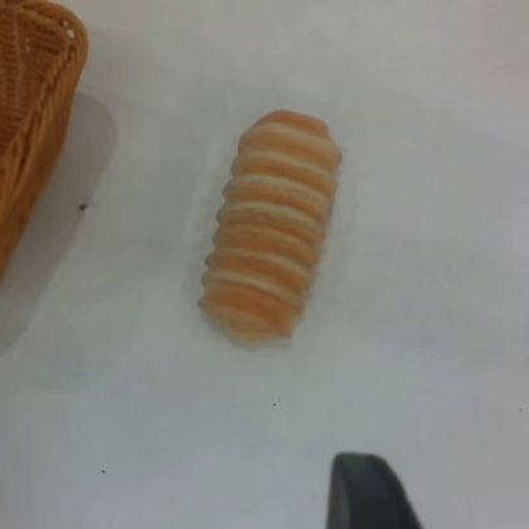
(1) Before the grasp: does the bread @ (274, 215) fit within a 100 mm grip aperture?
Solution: Yes
